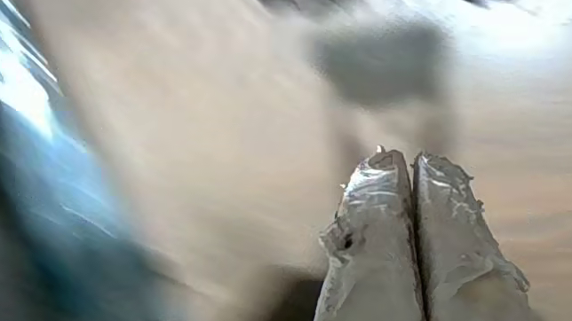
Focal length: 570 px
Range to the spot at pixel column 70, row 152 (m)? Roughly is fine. 0.80
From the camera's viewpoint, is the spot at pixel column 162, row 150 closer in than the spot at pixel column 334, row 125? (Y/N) N.
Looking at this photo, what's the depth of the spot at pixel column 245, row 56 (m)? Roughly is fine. 0.63
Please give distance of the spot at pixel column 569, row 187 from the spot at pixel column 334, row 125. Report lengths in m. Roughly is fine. 0.24
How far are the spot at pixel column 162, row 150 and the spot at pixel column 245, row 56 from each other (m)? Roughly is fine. 0.19
